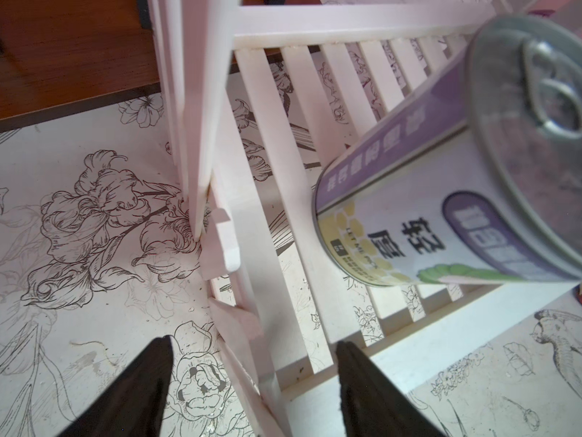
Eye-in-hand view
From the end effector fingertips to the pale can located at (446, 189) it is eighty-two millimetres.
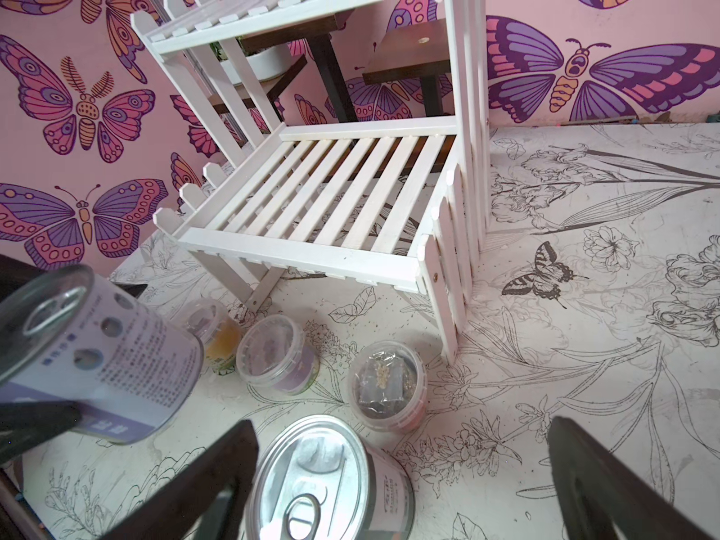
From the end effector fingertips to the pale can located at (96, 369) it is one hundred eighty millimetres.
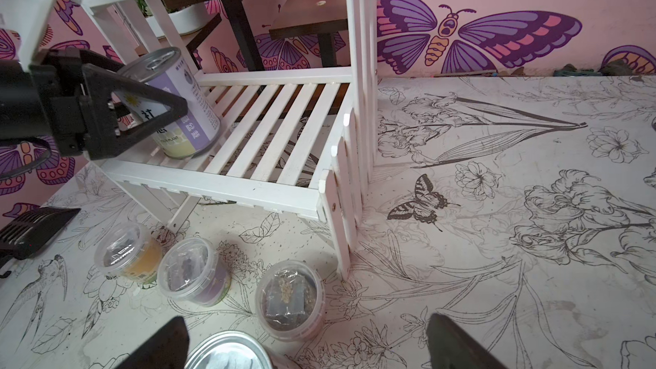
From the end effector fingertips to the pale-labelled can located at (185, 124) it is two hundred thirty-six millimetres.
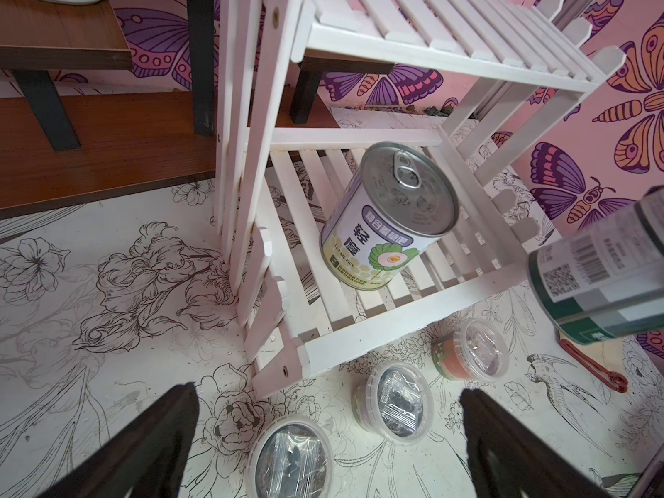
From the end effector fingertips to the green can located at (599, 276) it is one hundred ninety-one millimetres.
